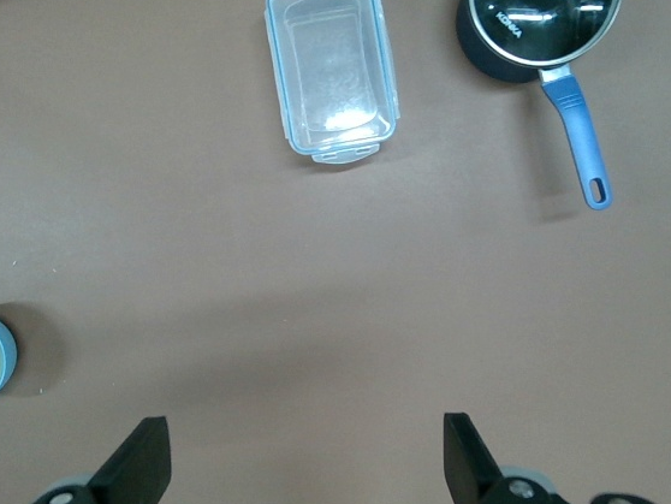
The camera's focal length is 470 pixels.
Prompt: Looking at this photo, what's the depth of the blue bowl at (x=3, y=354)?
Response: 0.621 meters

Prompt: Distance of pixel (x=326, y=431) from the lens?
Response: 0.662 meters

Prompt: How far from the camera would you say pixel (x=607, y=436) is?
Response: 0.641 meters

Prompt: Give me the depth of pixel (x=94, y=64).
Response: 0.637 meters

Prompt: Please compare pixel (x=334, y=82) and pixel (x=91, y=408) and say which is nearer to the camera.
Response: pixel (x=334, y=82)

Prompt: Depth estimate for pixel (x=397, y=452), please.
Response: 0.658 meters

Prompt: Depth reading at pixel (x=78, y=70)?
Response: 0.638 meters

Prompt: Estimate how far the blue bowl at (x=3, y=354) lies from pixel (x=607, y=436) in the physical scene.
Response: 0.836 meters

